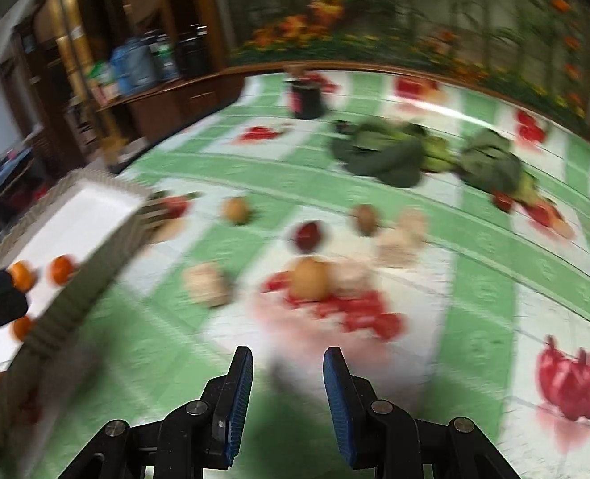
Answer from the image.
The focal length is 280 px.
How far does the camera sit from the spot at (x=390, y=82)? Round it. Answer: Approximately 40 centimeters.
For this image, determine the depth of the spot at (x=125, y=131). Round it. Answer: Approximately 169 centimeters.
The spot at (x=251, y=305) and the spot at (x=61, y=210): how much farther off is the second one? Round it. Answer: Approximately 12 centimeters.
Could you work out the distance between the spot at (x=423, y=389) and the spot at (x=390, y=82)? Round it. Answer: Approximately 46 centimeters.
I need to know: is the spot at (x=423, y=389) nearer the camera than the spot at (x=338, y=386) is? Answer: No.
Depth estimate for the spot at (x=442, y=257), please. Round it. Answer: Approximately 19 centimeters.
Distance between the spot at (x=61, y=210) and the spot at (x=442, y=257) please
Round it. Answer: Approximately 46 centimeters.
